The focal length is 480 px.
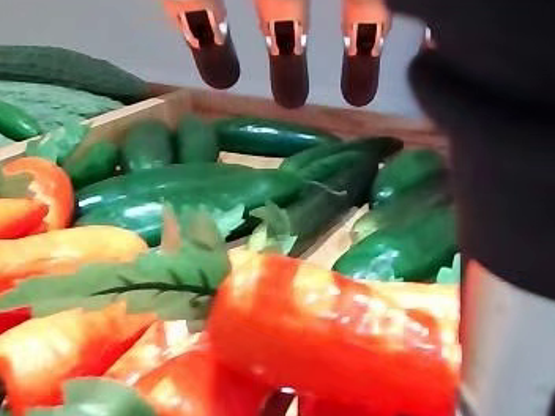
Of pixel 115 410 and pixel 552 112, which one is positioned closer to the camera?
pixel 552 112

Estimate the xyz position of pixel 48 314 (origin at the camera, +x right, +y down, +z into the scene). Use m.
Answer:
(-0.065, 0.030, 0.146)

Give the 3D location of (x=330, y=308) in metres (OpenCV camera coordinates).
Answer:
(0.014, 0.026, 0.123)

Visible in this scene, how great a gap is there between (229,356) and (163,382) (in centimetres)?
1.7

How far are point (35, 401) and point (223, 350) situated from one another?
0.152 ft

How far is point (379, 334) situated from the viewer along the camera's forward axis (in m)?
0.12

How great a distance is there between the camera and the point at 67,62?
1.804 feet

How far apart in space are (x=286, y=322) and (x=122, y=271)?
0.06m

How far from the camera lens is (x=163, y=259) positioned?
14.3cm

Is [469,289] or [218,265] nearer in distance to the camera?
[469,289]

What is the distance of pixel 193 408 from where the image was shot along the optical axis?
0.12 m

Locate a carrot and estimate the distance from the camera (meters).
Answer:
[328,326], 0.121 meters

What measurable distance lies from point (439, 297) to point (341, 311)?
0.095ft

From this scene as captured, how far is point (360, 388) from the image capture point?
0.397ft

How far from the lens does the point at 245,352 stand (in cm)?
12.6

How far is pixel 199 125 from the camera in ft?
1.43

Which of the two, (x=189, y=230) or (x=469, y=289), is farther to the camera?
(x=189, y=230)

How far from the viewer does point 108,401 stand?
0.12 metres
